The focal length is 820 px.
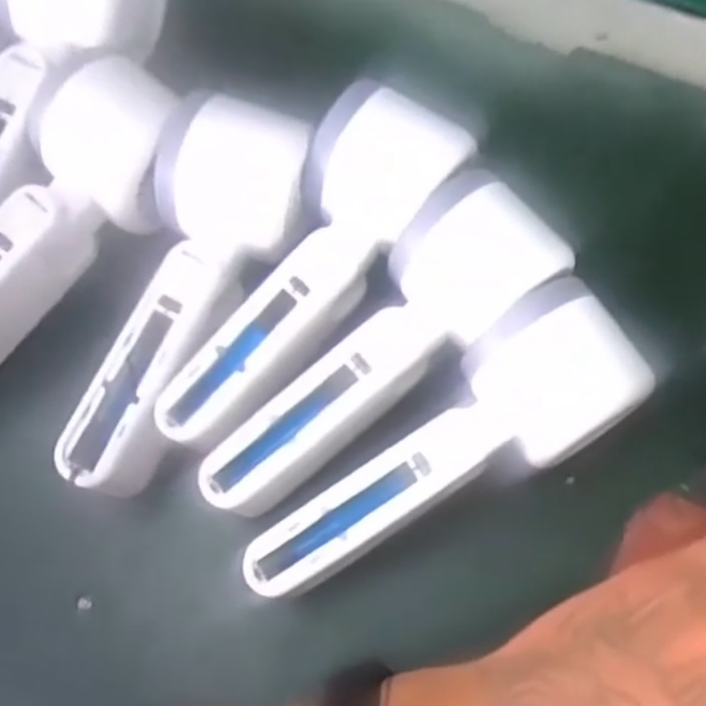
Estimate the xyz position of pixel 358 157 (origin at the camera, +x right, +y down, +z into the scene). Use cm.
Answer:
(0.3, -7.4, 33.1)

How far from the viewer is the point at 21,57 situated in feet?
1.179

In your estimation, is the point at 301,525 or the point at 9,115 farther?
the point at 9,115

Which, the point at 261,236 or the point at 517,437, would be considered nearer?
the point at 517,437

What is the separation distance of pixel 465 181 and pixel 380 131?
1.49 inches

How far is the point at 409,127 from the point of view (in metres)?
0.331

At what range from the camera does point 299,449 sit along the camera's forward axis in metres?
0.307

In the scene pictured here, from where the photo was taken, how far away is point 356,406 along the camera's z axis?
0.312m

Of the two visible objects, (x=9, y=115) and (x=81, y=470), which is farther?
(x=9, y=115)

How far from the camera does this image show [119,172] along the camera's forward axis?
1.113ft

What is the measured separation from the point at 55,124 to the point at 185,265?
7.6cm

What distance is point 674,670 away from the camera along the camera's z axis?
0.704 ft

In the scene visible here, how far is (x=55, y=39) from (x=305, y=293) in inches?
5.89

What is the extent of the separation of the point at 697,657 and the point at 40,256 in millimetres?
279

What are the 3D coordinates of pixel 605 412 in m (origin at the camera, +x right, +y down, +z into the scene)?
(0.095, 0.023, 0.300)

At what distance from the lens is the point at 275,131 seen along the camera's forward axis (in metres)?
0.341

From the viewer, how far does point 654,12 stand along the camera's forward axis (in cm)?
39.9

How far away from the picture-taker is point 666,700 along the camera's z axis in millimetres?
210

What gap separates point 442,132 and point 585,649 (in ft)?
0.670

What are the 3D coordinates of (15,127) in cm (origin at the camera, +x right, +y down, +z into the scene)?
(-13.3, -8.7, 35.2)

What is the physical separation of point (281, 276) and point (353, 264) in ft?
0.095
